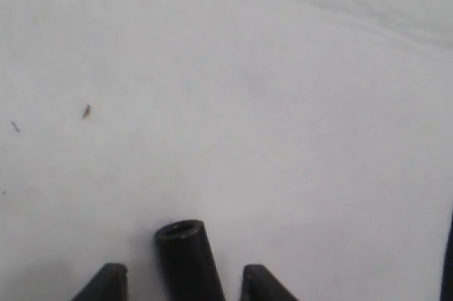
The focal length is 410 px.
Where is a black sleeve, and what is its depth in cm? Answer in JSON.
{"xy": [192, 277], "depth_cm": 14.1}
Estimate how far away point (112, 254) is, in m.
0.145
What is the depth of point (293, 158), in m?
0.173
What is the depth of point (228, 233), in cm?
16.3
